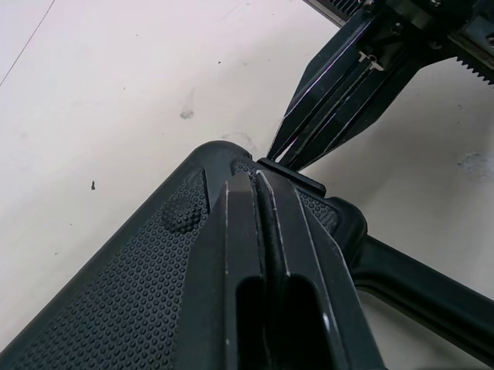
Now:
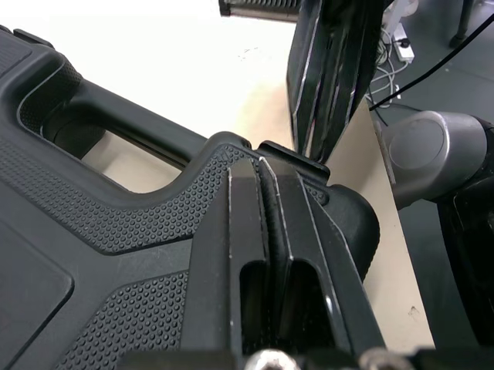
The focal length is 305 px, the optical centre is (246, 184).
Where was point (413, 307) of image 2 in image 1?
out of view
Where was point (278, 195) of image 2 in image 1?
on the gripper
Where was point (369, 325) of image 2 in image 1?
on the gripper
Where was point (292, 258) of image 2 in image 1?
on the gripper
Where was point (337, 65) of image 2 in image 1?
moved
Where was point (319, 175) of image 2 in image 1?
on the gripper
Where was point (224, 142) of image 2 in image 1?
moved
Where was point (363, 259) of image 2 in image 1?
on the gripper
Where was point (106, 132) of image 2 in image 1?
hidden
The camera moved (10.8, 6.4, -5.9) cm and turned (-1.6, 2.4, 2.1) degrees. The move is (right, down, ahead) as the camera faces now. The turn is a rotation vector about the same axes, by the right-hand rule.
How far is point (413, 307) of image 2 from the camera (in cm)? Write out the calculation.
In image 1: out of view, so can't triangulate
Depth ≈ 13.8 cm
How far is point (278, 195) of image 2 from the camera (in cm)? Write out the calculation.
In image 1: it moves with the camera, so can't triangulate
Depth ≈ 7.4 cm
